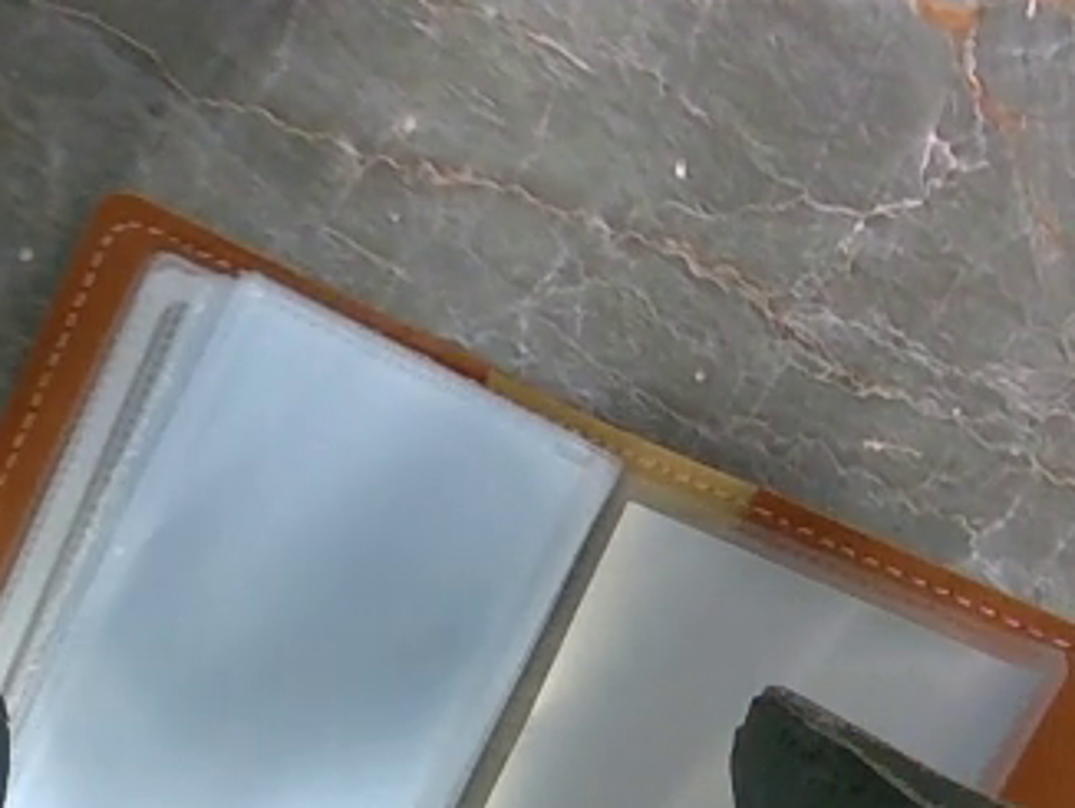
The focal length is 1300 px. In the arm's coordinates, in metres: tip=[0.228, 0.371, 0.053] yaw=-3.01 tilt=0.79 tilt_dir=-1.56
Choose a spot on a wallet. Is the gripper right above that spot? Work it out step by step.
Wallet: pixel (377, 654)
Where the gripper would land: (344, 682)
Offset right in the image ~ 0.004 m
Offset up in the image ~ 0.003 m
Image right, in the arm's axes = (cos(yaw), sin(yaw)) = (cos(-3.01), sin(-3.01)) = (-0.991, -0.131)
Image up, in the arm's axes = (-sin(yaw), cos(yaw)) = (0.131, -0.991)
Move = offset right * image right + offset up * image up = 0.004 * (-0.991, -0.131) + 0.003 * (0.131, -0.991) = (-0.004, -0.003) m
Goal = tip + move = (0.228, 0.371) + (-0.004, -0.003) = (0.224, 0.368) m
Length of the move = sqrt((-0.004)**2 + (-0.003)**2) = 0.005 m
Lined up (within 0.02 m)? 0.005 < 0.02, so yes
